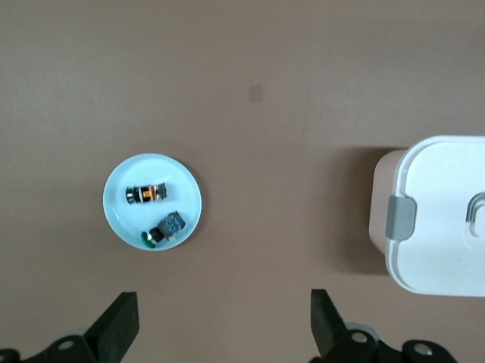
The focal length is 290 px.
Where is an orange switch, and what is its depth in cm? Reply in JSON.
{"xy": [146, 193], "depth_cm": 53.0}
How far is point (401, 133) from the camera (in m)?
0.551
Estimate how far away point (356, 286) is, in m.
0.592
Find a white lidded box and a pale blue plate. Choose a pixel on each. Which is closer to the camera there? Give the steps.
White lidded box: at (447, 227), depth ≈ 41.8 cm
Pale blue plate: at (183, 187), depth ≈ 56.1 cm
Comparison: 41.8 < 56.1
Closer to the camera: white lidded box
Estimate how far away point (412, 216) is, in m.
0.415
